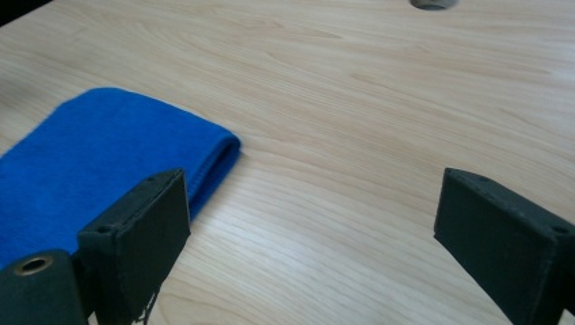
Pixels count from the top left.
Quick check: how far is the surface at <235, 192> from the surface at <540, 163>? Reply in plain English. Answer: The surface at <235, 192> and the surface at <540, 163> are 19.8 cm apart.
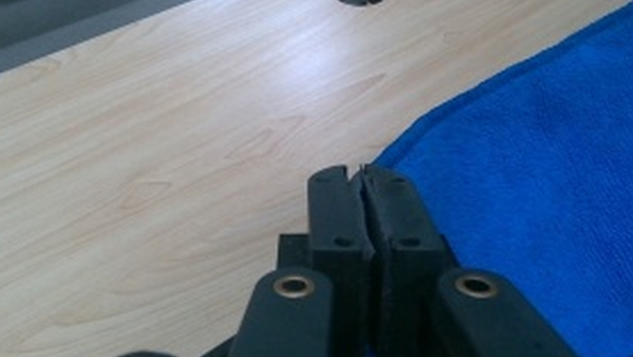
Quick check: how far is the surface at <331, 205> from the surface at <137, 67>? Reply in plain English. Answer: The surface at <331, 205> and the surface at <137, 67> are 32.3 cm apart.
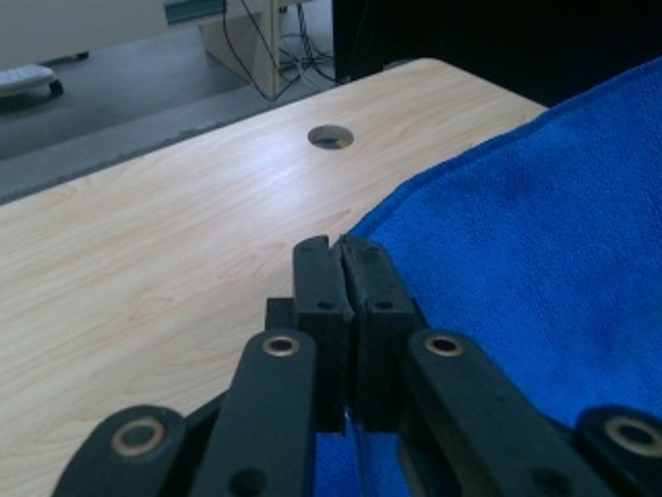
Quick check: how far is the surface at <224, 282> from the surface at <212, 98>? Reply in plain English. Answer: The surface at <224, 282> and the surface at <212, 98> are 155.0 cm apart.
